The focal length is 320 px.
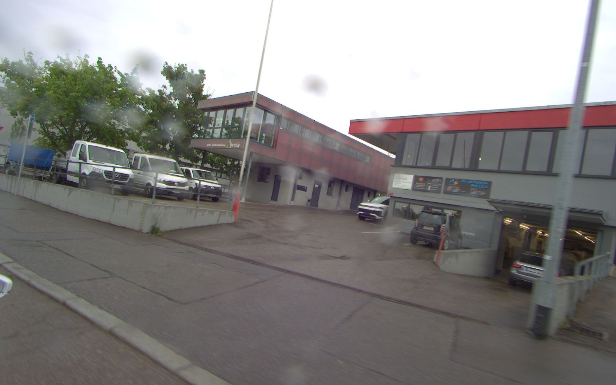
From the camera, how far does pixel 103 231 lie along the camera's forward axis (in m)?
7.93

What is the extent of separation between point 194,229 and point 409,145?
14.5m

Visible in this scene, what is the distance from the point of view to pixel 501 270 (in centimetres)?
1735

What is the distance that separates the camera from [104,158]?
16.9 m

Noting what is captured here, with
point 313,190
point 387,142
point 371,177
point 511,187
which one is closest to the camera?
point 511,187

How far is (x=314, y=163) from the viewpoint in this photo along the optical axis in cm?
2537

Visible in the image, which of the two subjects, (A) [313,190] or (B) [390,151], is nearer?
(B) [390,151]

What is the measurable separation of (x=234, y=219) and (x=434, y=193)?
430 inches

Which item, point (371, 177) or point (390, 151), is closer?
point (390, 151)

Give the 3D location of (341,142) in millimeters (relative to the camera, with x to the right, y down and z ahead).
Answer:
(2759, -4902, 27349)

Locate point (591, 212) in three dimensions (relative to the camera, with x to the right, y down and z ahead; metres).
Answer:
(9.54, 0.38, 10.73)

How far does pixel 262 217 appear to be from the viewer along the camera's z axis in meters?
14.6

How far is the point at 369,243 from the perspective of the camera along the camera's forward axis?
40.3 ft

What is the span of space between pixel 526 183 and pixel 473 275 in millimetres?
4875

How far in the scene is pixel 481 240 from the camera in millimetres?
15058

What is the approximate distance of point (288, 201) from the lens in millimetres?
24506

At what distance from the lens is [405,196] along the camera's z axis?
17.9m

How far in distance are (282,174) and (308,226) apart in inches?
453

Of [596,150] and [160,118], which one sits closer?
[596,150]

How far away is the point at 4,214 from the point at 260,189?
737 inches

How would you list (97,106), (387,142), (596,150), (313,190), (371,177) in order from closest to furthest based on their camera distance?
1. (596,150)
2. (97,106)
3. (387,142)
4. (313,190)
5. (371,177)

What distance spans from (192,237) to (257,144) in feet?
44.5

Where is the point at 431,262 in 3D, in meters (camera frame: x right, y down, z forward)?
(3.98, 1.94, 10.35)
